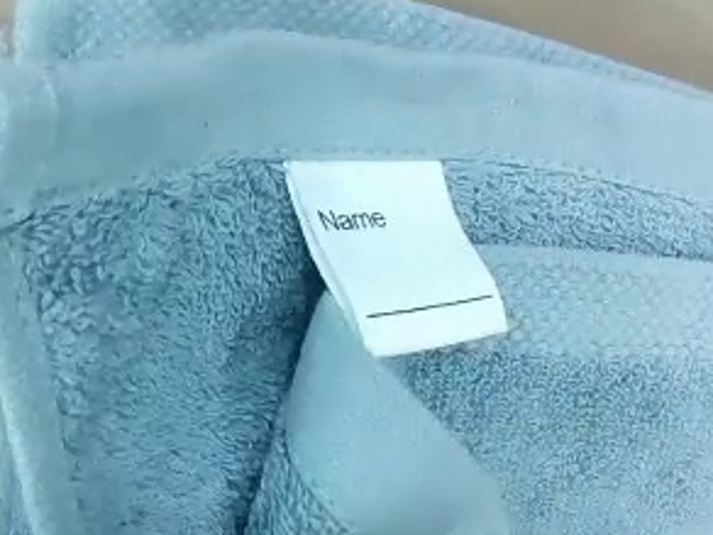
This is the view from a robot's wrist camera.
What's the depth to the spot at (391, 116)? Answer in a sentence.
It's about 14.7 cm away.
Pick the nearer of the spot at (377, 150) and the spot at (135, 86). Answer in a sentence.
The spot at (135, 86) is nearer.
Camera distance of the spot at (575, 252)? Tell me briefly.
Looks like 16.0 cm.
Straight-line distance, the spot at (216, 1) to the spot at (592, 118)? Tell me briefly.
Roughly 6.9 cm.
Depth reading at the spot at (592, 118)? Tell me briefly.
Approximately 15.7 cm.
